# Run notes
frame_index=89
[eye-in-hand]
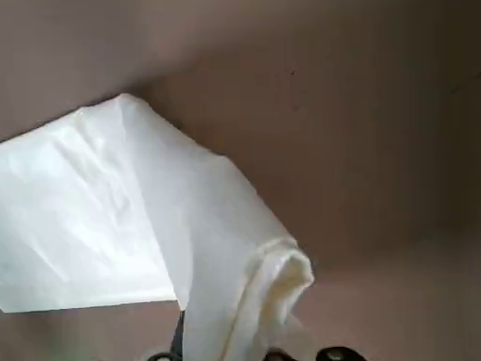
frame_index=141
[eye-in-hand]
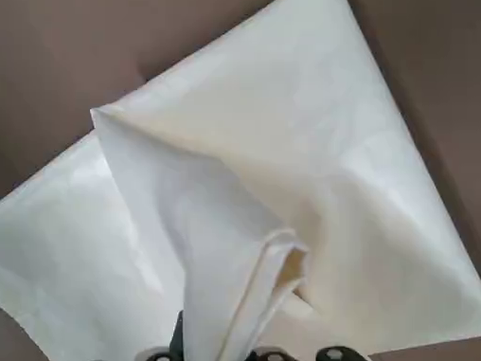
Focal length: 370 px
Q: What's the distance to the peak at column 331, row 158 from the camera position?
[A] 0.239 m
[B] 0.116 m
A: A
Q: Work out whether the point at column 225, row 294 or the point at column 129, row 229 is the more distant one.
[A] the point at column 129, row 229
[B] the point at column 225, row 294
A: A
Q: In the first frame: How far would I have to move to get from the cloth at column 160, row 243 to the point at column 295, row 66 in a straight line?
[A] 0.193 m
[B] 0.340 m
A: A
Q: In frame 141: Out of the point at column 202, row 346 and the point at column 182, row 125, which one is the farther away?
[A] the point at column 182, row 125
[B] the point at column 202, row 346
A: A
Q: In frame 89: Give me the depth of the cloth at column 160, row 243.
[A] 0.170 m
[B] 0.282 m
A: A
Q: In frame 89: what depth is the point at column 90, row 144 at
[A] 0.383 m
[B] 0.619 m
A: A
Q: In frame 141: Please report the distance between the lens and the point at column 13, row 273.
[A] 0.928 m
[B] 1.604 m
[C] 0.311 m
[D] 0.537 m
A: C
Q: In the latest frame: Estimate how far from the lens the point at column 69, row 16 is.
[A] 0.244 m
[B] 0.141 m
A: A
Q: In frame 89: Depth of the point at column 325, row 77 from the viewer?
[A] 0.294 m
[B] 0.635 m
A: A
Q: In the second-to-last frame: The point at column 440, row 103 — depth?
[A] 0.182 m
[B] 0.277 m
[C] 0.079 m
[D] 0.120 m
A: B
